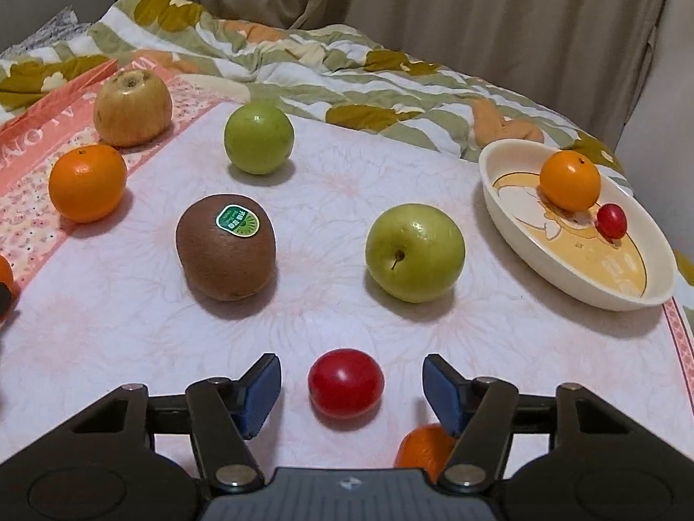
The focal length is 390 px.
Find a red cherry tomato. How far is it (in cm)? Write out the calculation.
Pixel: (344, 380)
Edge pixels: (308, 384), (383, 384)
Span in the image = 383 - 308 = 75 px
Actual span ≈ 3.2 cm
Distance = focal length · actual span / span in the image = 390 · 3.2 / 75 = 16.6 cm
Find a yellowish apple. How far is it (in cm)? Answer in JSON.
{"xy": [133, 106], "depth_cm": 26.1}
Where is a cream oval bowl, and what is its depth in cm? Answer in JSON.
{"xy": [510, 156], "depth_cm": 33.0}
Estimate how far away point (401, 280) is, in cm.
20.0
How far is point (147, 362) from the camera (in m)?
0.169
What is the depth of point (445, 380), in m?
0.117
